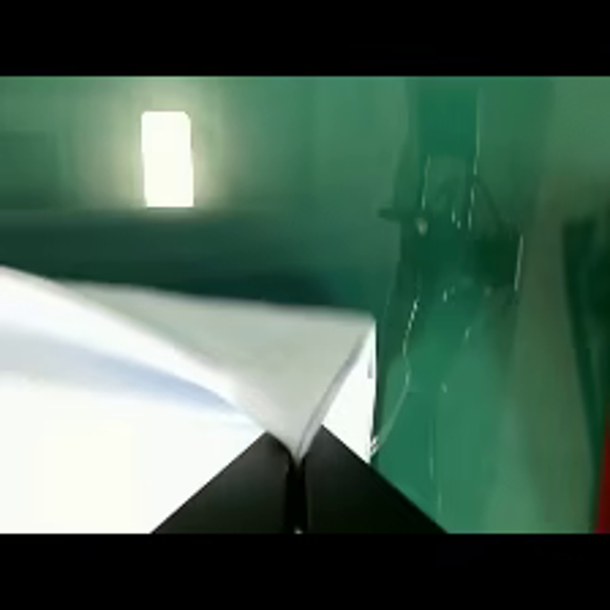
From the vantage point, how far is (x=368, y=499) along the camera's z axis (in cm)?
11.4

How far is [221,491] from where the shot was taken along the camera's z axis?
11.8 centimetres

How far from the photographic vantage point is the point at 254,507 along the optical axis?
112mm

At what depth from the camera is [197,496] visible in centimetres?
11.6

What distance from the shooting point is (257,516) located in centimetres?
10.9

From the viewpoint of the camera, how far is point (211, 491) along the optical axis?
11.8 cm
